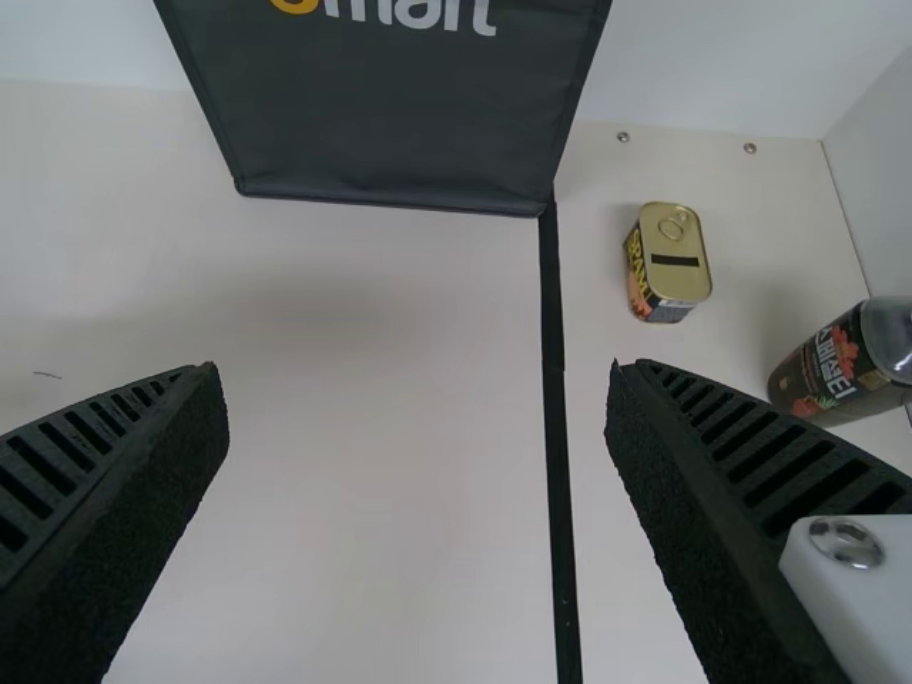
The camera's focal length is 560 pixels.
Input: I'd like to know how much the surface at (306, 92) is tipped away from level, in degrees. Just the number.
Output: 90
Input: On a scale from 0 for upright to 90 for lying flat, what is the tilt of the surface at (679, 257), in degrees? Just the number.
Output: 88
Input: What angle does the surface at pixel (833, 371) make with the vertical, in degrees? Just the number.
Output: 1
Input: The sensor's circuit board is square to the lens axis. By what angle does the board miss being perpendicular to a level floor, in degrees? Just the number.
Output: 65
